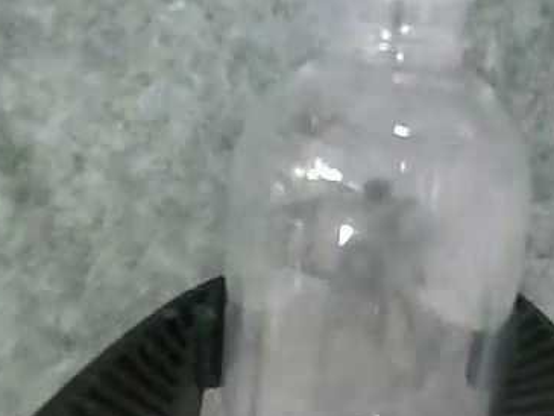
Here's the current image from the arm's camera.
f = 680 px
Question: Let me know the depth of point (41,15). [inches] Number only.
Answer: 4.6

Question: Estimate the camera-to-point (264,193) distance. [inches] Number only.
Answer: 4.6

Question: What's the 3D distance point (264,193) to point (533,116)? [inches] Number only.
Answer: 2.1

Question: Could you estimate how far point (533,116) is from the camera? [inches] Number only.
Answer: 5.0

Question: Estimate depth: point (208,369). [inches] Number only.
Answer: 4.5

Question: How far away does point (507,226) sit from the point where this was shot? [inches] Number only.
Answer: 4.8

